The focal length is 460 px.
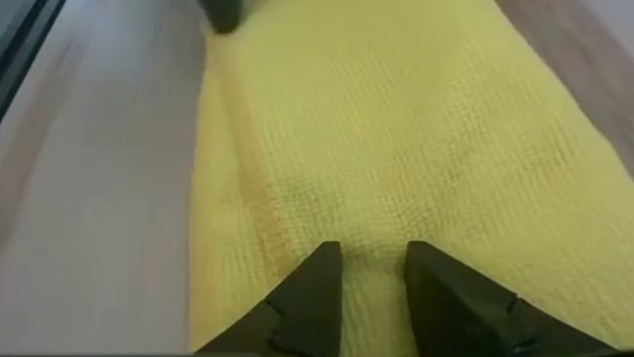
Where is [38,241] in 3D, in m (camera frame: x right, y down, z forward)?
(-0.079, 0.018, 0.132)

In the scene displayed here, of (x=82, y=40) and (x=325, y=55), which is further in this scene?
(x=82, y=40)

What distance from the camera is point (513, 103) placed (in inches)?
4.58

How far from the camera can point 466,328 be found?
7.2 cm

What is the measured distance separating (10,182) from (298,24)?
0.346 feet

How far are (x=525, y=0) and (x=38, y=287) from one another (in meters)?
0.196

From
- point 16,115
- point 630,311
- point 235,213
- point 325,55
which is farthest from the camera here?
point 16,115

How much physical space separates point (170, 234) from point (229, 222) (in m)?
0.023

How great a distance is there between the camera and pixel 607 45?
15.9 cm

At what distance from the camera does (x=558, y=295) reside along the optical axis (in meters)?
0.092

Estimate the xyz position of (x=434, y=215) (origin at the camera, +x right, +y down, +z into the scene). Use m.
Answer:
(0.027, 0.009, 0.107)

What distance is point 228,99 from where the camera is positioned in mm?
140

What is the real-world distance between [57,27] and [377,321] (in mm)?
193

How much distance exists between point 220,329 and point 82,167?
80 mm

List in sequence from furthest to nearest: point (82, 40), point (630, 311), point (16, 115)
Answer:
point (82, 40) → point (16, 115) → point (630, 311)

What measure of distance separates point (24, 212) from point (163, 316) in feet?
0.201

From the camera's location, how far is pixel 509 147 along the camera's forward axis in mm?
110

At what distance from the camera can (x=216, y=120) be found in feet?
0.455

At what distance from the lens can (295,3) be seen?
0.158 meters

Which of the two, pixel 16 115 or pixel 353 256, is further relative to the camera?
pixel 16 115

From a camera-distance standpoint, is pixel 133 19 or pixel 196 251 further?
pixel 133 19

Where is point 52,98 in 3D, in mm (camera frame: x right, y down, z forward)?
(-98, -30, 173)

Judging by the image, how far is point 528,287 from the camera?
9.4 cm
